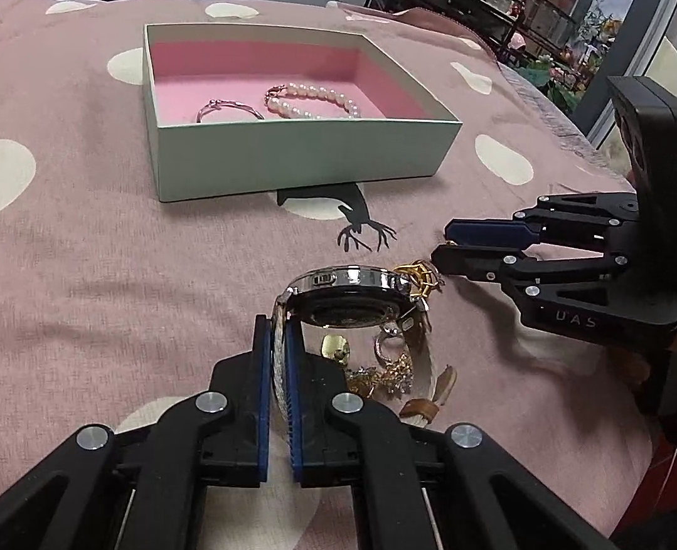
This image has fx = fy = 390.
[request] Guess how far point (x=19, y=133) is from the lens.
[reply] 16.2 centimeters
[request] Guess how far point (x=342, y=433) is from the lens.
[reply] 8.0 centimeters
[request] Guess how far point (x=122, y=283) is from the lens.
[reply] 14.3 centimeters
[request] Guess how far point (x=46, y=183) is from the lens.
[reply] 15.2 centimeters
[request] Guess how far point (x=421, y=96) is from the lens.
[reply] 27.0 centimeters
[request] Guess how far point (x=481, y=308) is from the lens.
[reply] 20.9 centimeters
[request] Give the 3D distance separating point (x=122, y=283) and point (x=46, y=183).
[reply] 7.8 centimeters
